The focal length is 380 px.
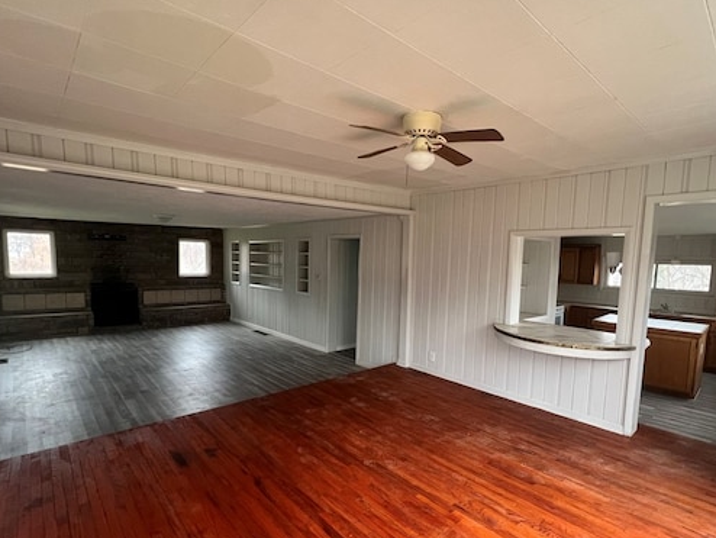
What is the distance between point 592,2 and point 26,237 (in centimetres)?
1049

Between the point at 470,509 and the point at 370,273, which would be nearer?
the point at 470,509

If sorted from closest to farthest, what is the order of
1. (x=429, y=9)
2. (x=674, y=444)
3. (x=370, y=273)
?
1. (x=429, y=9)
2. (x=674, y=444)
3. (x=370, y=273)

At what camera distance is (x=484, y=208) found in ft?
14.5

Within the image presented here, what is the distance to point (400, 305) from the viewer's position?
5.42 metres

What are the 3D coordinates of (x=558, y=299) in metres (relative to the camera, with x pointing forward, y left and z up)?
(7.44, -4.14, -0.64)

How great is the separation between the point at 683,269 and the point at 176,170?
7.90 meters

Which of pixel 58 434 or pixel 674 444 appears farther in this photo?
pixel 58 434

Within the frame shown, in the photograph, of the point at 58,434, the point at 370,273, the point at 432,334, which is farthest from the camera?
the point at 370,273

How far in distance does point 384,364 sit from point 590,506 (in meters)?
3.55

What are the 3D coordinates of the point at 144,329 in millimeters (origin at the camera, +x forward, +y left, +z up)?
(8845, 4796, -1420)

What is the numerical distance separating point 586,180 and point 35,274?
10.3m

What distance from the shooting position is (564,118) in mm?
2326

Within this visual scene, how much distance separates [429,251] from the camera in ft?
16.6

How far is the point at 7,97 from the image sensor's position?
2.36m

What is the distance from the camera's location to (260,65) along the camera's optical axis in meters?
1.86

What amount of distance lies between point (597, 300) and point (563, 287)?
679mm

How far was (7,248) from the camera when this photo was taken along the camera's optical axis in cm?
823

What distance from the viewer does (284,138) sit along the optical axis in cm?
297

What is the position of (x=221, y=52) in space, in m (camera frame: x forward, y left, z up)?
(1.75, 0.58, 0.93)

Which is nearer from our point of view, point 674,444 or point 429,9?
point 429,9

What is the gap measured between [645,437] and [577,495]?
1374 mm

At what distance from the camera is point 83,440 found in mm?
3425
